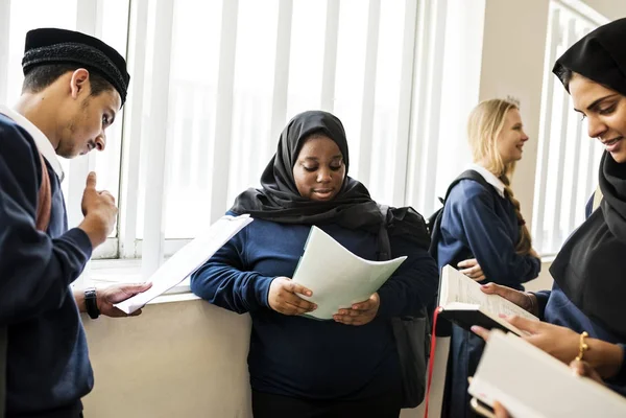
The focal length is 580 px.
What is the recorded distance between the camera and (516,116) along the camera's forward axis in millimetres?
2590

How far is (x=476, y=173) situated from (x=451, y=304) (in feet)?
4.24

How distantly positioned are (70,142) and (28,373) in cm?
46

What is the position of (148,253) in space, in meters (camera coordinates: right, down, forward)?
(-0.52, 0.14, 1.81)

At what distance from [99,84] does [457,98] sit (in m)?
2.20

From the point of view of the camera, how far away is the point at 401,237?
1949 millimetres

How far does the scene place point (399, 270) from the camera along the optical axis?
6.23 feet

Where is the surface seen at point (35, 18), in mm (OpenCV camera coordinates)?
(-773, -531, 1608)

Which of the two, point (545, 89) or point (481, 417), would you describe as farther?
point (545, 89)

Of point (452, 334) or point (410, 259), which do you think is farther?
point (452, 334)

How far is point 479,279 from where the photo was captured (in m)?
2.32

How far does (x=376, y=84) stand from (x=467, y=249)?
882mm

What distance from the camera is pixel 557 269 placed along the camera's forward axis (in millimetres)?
1503

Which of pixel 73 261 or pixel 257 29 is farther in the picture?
pixel 257 29

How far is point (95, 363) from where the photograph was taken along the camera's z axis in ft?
4.96

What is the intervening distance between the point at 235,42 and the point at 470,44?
60.5 inches

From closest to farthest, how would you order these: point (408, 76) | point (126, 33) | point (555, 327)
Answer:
point (555, 327), point (126, 33), point (408, 76)

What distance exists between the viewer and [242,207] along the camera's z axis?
1.83 meters

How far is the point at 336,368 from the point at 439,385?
125cm

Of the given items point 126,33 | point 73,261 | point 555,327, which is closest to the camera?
point 73,261

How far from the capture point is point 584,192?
4449 millimetres

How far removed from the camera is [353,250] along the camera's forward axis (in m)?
1.81

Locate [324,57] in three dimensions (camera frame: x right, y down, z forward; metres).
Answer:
(0.05, -0.61, 2.33)
